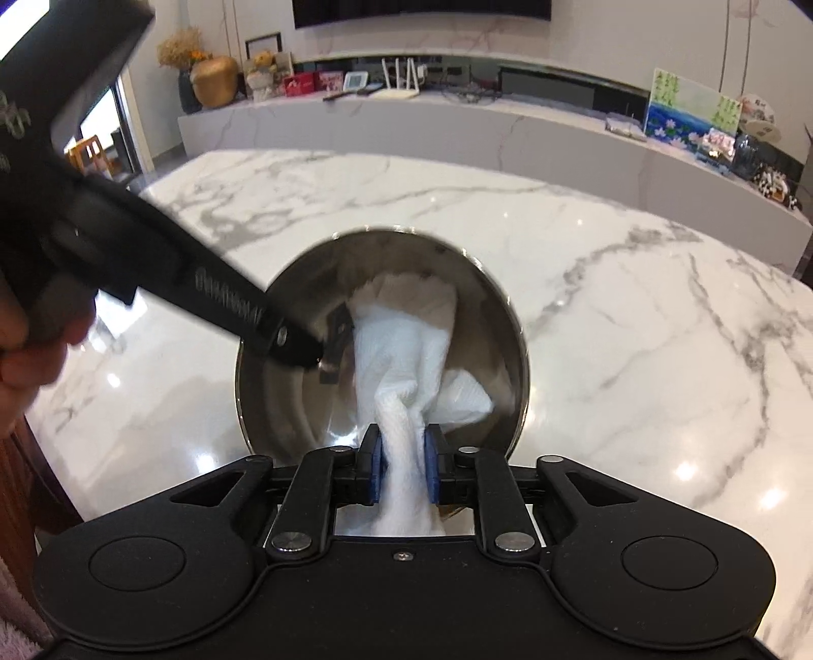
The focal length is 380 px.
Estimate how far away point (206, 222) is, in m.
0.421
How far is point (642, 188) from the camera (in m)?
1.065
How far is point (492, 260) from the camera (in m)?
0.328
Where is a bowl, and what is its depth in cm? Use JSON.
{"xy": [289, 416], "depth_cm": 15.2}
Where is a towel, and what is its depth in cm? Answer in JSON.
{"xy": [402, 315], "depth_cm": 15.2}
